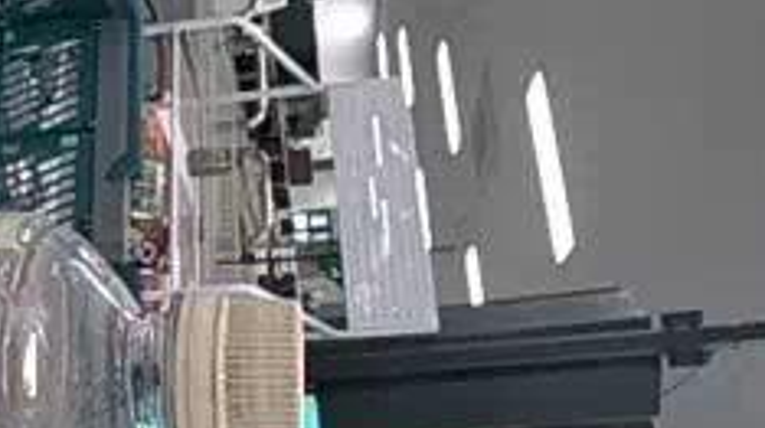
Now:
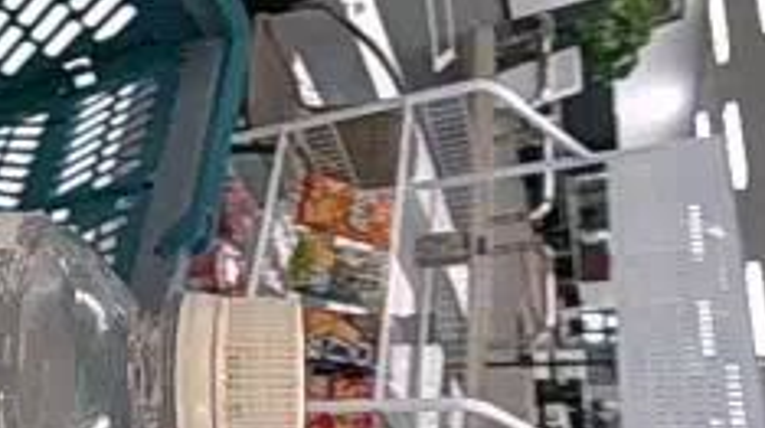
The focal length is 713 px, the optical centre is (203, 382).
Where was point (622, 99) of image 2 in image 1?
[321, 16]
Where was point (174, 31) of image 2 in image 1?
[90, 10]
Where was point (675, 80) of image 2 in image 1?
[360, 0]
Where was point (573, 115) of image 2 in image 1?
[281, 27]
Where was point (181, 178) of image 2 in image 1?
[116, 126]
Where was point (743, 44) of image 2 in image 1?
out of view
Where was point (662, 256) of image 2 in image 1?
[368, 170]
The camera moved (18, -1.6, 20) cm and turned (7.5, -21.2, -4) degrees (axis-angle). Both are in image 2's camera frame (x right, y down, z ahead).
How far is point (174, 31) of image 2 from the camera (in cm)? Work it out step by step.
Match in image 1: (90, 10)
Lens distortion: small
Without the rotation = (90, 10) rotated by (-7.5, 21.2, 4) degrees = (378, 120)
Shift in x = 378 - 174 = 204 px
Pixels from centre = 378 - 203 = 175 px
Depth = (focal length * move right - pixels from centre * move ahead) / shift = (713 * 18 - 175 * 20) / 204 = (12834 - 3500) / 204 = 9334 / 204 = 45.8 cm
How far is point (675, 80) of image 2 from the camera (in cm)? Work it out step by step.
Match in image 1: (360, 0)
Lens distortion: small
Without the rotation = (360, 0) rotated by (-7.5, 21.2, 4) degrees = (683, 83)
Shift in x = 683 - 675 = 8 px, too small to triangulate
Estimated depth: about 764.0 cm
